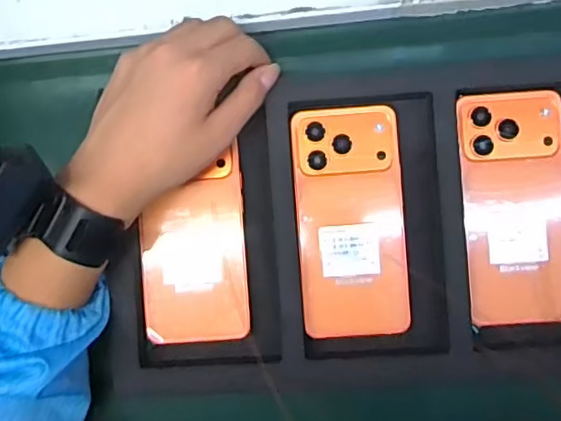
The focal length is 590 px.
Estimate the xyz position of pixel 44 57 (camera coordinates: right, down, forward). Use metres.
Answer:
(-0.176, -0.115, 0.442)

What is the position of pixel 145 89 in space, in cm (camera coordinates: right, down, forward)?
(-8.5, -7.6, 37.1)

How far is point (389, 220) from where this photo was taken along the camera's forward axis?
1.390ft

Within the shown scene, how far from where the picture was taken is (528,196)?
1.376 ft

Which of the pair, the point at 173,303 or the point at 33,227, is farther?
the point at 173,303

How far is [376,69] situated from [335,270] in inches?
5.89

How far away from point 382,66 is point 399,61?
0.013 metres

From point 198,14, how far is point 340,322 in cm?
24.5

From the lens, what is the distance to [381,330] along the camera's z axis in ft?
1.378

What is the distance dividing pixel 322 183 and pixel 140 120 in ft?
0.443

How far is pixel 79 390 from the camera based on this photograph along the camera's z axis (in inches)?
16.54

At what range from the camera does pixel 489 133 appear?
0.419 meters

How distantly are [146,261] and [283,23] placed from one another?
198 mm

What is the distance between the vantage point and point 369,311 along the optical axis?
42.1cm

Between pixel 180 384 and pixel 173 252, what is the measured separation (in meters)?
0.097

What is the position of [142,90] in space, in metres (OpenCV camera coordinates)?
(-0.087, -0.076, 0.372)

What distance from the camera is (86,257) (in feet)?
1.235

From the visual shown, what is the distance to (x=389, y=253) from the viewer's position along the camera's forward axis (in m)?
0.423

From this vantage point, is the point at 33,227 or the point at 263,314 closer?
the point at 33,227

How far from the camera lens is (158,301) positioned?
1.413ft
